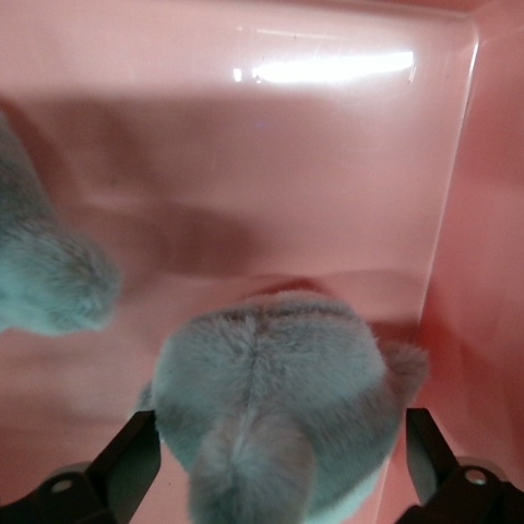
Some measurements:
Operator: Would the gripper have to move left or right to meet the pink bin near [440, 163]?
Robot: The answer is right.
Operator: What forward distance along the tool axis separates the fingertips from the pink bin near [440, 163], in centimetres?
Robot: 0.7 cm in the pointing direction.
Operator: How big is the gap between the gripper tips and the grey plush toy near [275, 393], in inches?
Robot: About 1.8 in.
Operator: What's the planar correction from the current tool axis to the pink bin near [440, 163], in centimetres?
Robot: The gripper should go 6.0 cm right and 9.8 cm up.
